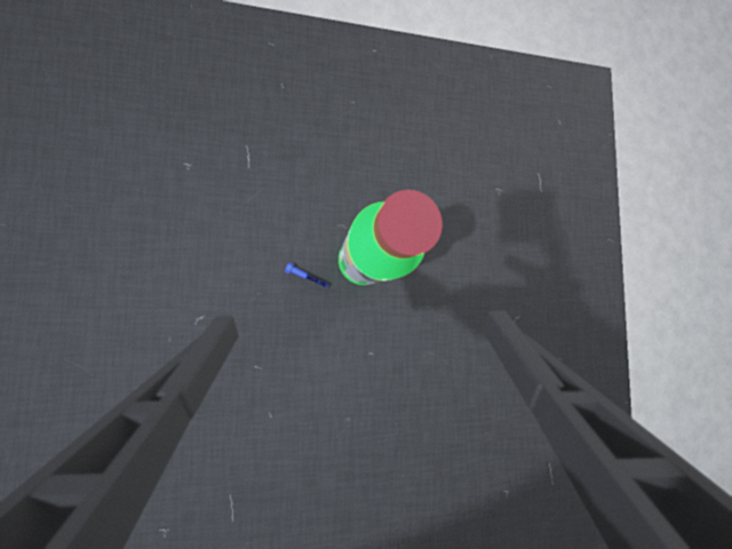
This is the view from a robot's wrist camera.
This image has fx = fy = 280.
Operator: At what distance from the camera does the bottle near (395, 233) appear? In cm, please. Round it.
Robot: It's roughly 13 centimeters from the lens.
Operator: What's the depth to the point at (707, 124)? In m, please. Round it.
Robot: Roughly 1.49 meters.
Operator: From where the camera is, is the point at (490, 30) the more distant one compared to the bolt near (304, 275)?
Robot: Yep
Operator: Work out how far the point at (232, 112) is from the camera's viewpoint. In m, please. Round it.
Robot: Estimated at 0.25 meters.
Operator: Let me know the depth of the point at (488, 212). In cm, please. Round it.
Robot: It's 28 centimeters away.
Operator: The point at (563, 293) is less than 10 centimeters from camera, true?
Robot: Nope
